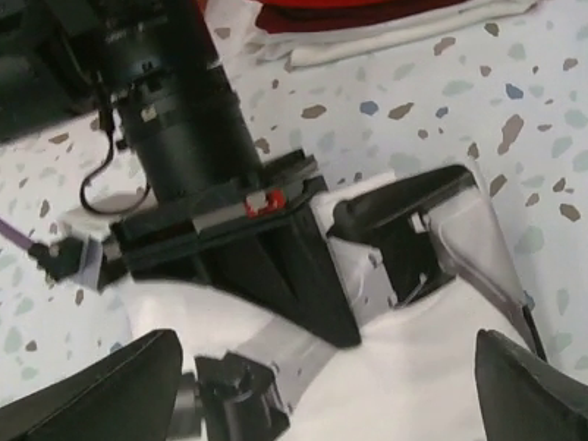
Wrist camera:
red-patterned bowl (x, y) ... No red-patterned bowl in view.
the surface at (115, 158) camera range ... 52 cm.
